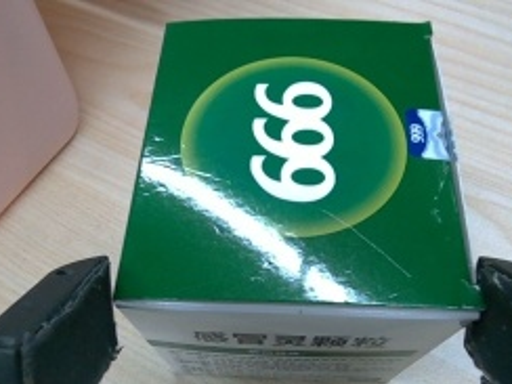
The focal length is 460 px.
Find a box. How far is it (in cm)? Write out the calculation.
Location: (294, 278)
Edges: (133, 195), (460, 203)
Span in the image = √((460 - 133)² + (203 - 195)²) = 327 px
True span ≈ 6.3 cm
Distance = focal length · true span / span in the image = 460 · 6.3 / 327 = 8.9 cm
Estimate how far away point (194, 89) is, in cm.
10.0
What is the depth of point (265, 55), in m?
0.104
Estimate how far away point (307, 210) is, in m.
0.086
